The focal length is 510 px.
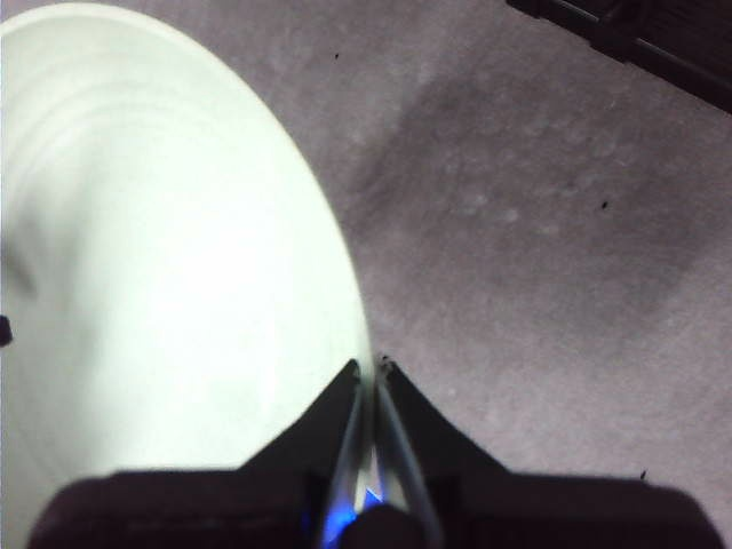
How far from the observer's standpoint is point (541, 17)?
1.080 ft

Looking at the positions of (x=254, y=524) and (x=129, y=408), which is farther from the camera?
(x=129, y=408)

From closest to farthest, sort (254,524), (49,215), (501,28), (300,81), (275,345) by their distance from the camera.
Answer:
(254,524)
(275,345)
(49,215)
(501,28)
(300,81)

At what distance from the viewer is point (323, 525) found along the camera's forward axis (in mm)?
74

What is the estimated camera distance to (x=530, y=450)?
0.34 meters

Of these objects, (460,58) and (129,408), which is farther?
(460,58)

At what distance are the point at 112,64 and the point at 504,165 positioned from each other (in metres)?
0.24

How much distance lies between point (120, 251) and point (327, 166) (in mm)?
221

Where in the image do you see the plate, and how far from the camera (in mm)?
(173, 262), 178 mm

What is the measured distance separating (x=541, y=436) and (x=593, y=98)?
8.49 inches

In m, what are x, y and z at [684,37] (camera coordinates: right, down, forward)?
(0.176, -0.134, 0.294)

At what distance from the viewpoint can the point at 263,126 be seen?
14.5 cm

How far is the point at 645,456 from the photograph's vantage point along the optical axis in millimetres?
314

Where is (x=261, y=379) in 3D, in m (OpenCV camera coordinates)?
(-0.038, 0.035, 0.171)

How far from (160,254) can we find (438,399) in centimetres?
23.6

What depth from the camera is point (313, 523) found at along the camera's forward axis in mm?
67

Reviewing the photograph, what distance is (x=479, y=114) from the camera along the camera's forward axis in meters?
0.34

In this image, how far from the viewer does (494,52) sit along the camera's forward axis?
1.115 ft
